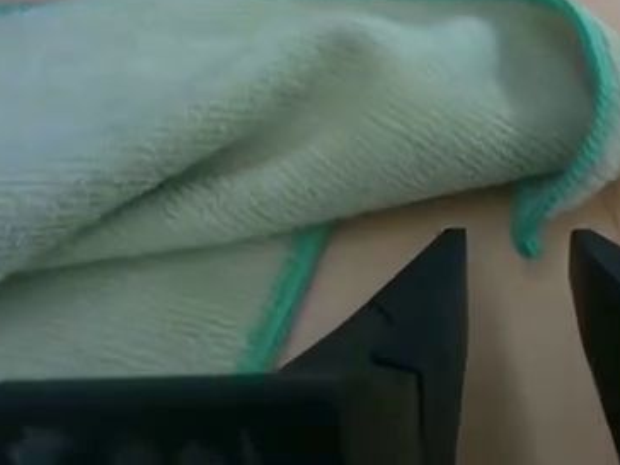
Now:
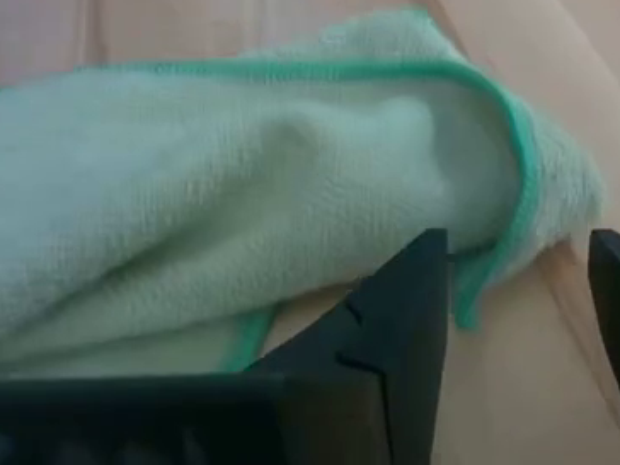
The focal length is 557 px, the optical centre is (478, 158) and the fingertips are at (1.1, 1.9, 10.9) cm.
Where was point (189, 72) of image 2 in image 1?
out of view
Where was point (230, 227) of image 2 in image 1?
[287, 140]
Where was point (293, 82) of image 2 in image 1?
out of view
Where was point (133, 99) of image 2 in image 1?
[183, 13]
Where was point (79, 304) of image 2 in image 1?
[134, 211]
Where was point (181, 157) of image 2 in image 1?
[236, 69]
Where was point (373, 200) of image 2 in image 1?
[436, 117]
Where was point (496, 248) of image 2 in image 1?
[564, 174]
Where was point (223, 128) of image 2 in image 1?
[278, 41]
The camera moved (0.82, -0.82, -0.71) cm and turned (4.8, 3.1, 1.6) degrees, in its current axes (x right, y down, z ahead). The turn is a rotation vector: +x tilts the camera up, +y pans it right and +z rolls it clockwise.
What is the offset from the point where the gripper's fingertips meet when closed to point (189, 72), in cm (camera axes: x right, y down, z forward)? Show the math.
Same point in image 1: out of view, so can't triangulate
Depth: about 16.8 cm
Right of the camera = (x - centre x) * depth / focal length = (189 - 478) * 16.8 / 557 = -8.7 cm
Down from the camera = (y - centre y) * depth / focal length = (72 - 158) * 16.8 / 557 = -2.6 cm
From the fingertips = (right, down, depth) - fingertips = (-8.7, -2.6, 16.8) - (1.1, 1.9, 10.9) = (-9.8, -4.5, 5.9) cm
Between the fingers? no
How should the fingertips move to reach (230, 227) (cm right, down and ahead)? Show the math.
Same point in image 1: (287, 140)
Lens distortion: small
Without the rotation = (287, 140) rotated by (-4.8, -3.1, -1.6) degrees = (253, 193)
Parallax in y = 193 - 227 = -34 px
Pixels from centre = 193 - 158 = 35 px
Depth = (focal length * move down - pixels from centre * move ahead) / parallax = (557 * (-0.82) - 35 * (-0.71)) / (-34) = (-456.74 - (-24.85)) / (-34) = -431.89 / (-34) = 12.7 cm
Right of the camera = (x - centre x) * depth / focal length = (230 - 478) * 12.7 / 557 = -5.7 cm
Down from the camera = (y - centre y) * depth / focal length = (227 - 158) * 12.7 / 557 = 1.6 cm
From the fingertips = (right, down, depth) - fingertips = (-5.7, 1.6, 12.7) - (1.1, 1.9, 10.9) = (-6.8, -0.3, 1.8) cm
Between the fingers? no
